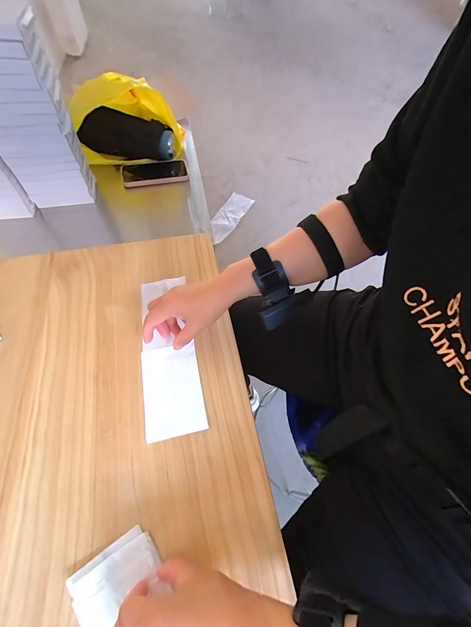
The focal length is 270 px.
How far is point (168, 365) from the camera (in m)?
0.402
